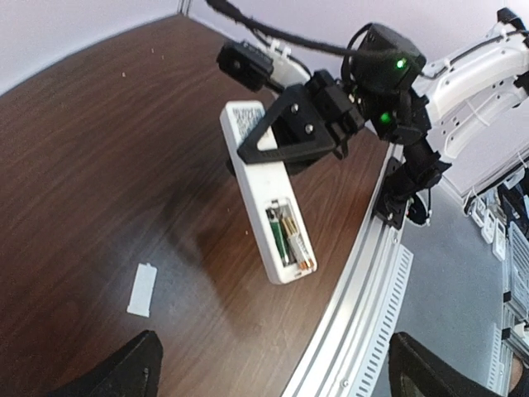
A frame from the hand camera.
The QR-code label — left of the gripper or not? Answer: yes
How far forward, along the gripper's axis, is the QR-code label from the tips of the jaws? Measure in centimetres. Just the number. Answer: 16.4
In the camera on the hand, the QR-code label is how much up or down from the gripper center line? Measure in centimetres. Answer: up 6.4
